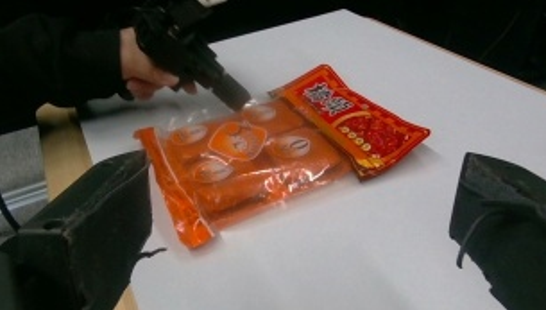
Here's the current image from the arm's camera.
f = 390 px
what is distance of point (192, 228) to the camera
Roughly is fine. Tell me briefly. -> From the viewpoint of this photo, point (192, 228) is 32 centimetres away.
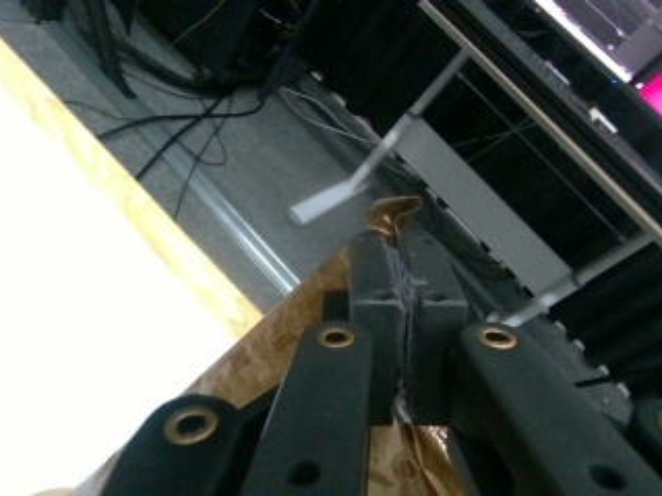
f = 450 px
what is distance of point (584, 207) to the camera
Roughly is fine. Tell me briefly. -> From the viewpoint of this photo, point (584, 207) is 158 centimetres away.
